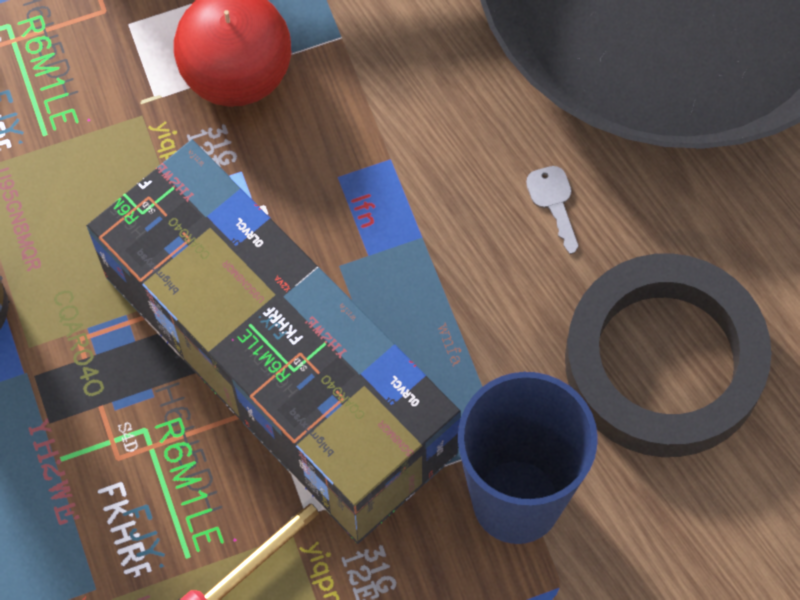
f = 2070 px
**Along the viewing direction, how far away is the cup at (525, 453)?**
About 110.5 centimetres

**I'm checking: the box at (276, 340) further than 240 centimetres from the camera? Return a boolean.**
False

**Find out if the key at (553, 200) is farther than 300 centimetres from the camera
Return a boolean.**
False

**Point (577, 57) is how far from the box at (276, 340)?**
About 27.1 centimetres

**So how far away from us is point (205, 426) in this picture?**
About 112.9 centimetres

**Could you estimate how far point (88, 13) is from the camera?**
About 122.1 centimetres

